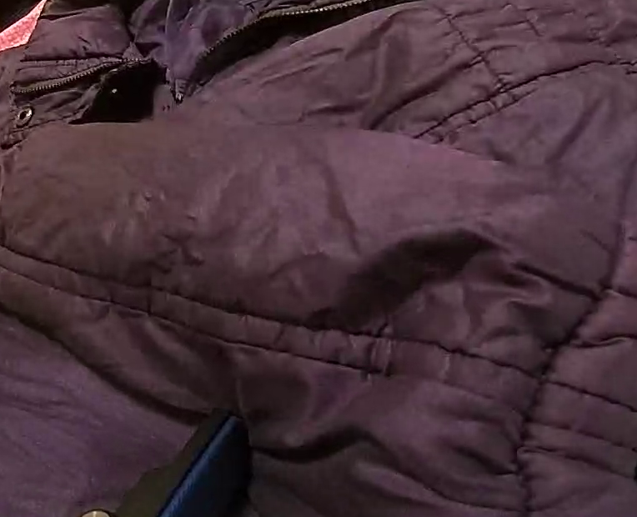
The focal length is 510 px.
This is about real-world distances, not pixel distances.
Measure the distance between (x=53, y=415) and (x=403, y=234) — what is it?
9.9 centimetres

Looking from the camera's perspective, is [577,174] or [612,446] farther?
[577,174]

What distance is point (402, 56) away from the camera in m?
0.158

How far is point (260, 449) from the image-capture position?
0.102 metres

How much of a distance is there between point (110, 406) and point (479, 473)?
89 mm

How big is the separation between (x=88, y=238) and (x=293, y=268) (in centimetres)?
5.8

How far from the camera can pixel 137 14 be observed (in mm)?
284

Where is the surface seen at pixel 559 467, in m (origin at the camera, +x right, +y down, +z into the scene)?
(0.038, 0.035, 0.073)

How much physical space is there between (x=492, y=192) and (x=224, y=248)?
0.177 ft

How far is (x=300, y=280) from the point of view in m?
0.097

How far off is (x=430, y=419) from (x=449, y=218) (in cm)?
3.5

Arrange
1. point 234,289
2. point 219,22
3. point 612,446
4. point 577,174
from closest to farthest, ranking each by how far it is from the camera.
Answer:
1. point 612,446
2. point 234,289
3. point 577,174
4. point 219,22

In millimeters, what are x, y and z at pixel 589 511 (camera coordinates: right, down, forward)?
(43, 42, 69)

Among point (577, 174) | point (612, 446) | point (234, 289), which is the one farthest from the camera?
point (577, 174)

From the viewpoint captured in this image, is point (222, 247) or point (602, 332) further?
point (222, 247)

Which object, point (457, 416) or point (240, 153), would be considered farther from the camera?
point (240, 153)

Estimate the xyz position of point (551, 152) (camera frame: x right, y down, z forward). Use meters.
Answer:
(0.063, -0.030, 0.130)

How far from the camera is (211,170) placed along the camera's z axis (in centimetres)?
11.6

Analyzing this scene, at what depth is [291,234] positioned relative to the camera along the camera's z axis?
0.100 metres

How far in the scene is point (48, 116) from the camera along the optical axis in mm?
250

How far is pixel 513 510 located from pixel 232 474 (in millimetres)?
56

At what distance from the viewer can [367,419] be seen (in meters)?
0.085

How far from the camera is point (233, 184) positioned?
0.112 m
